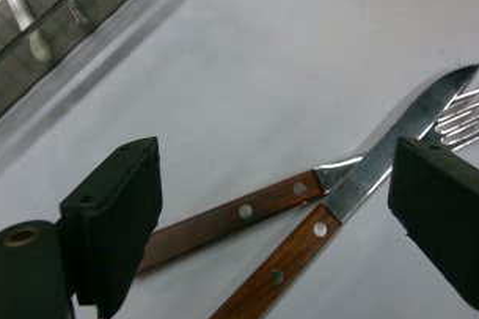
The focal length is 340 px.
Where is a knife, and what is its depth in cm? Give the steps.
Pixel: (258, 294)
Edge pixels: (335, 188), (356, 208)
Apparent size = sqrt((356 - 335)^2 + (208 - 188)^2) = 29 px
Physical size: about 1.3 cm
Distance from the camera = focal length * physical size / apparent size = 340 * 1.3 / 29 = 15.2 cm
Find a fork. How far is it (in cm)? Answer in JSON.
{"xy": [459, 129], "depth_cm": 17.0}
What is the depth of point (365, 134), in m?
0.171
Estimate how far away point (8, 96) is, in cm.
17.5
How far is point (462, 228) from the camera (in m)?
0.073
